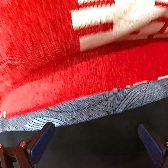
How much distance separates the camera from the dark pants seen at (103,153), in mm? approx. 102 millimetres
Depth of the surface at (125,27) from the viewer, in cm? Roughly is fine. approx. 11 centimetres
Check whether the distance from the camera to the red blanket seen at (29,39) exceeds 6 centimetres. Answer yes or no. yes
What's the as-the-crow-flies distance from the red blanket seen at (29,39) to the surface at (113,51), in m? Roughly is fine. approx. 0.14 metres
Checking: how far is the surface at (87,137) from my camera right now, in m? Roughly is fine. approx. 0.12 metres
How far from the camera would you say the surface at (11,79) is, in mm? approx. 156 millimetres
